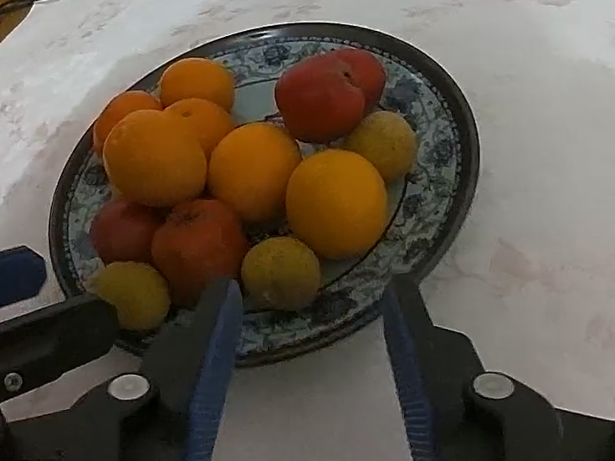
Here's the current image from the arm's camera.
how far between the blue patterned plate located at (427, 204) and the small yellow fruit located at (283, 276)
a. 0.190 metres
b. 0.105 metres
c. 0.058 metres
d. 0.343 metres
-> c
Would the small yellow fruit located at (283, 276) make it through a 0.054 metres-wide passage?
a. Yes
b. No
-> a
